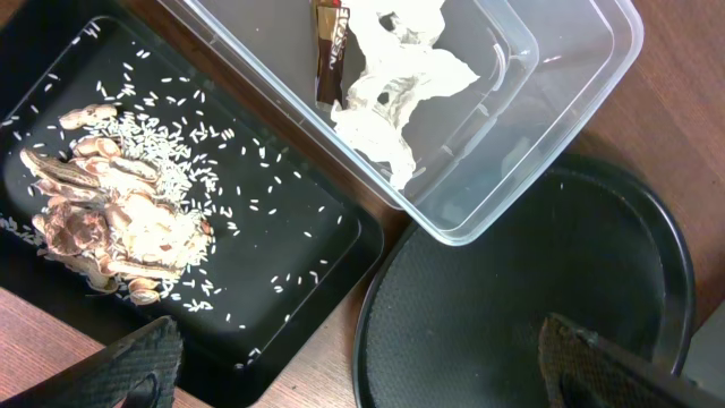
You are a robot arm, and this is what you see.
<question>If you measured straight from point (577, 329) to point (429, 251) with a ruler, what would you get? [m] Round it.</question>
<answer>Around 0.25 metres, point to point.</answer>
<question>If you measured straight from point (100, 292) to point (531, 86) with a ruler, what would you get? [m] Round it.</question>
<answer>Around 0.38 metres, point to point.</answer>
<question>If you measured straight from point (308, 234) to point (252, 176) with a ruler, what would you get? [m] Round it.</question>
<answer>Around 0.07 metres, point to point.</answer>
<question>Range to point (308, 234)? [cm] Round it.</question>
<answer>The depth is 31 centimetres.</answer>
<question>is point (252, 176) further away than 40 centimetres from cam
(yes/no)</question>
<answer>no</answer>
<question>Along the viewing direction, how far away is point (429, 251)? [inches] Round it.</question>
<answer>Roughly 13 inches from the viewpoint.</answer>
